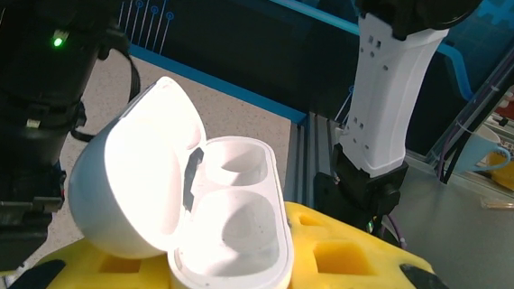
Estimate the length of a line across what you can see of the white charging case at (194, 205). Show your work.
Actual size ≈ 4.3 cm
Opposite edges: (103, 130), (288, 283)
Size in pixels = sqrt((288 - 103)^2 + (283 - 130)^2) = 240 px
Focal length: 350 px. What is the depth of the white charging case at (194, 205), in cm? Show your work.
Distance from the camera = focal length * actual size / size in pixels = 350 * 4.3 / 240 = 6.3 cm
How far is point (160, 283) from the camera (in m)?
0.06
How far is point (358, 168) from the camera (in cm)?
42.8
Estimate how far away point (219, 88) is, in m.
0.77
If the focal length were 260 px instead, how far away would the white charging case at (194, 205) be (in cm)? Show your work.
Distance from the camera = focal length * actual size / size in pixels = 260 * 4.3 / 240 = 4.7 cm
